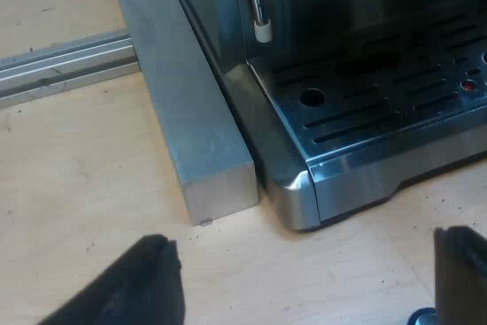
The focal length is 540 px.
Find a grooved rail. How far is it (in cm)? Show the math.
Location: (62, 65)
Opposite edges: (58, 44), (70, 89)
Apparent size = √((70 − 58)² + (89 − 44)²) = 47 px
Actual size ≈ 4.2 cm
Depth = focal length × actual size / apparent size = 540 × 4.2 / 47 = 48.3 cm
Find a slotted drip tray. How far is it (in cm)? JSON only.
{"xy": [416, 88], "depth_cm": 39.9}
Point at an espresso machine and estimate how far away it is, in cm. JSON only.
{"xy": [354, 158], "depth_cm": 35.9}
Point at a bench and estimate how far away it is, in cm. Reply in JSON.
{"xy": [80, 185], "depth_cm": 42.0}
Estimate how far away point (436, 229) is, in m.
0.38
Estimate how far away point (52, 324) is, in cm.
8.0
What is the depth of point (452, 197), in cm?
40.3
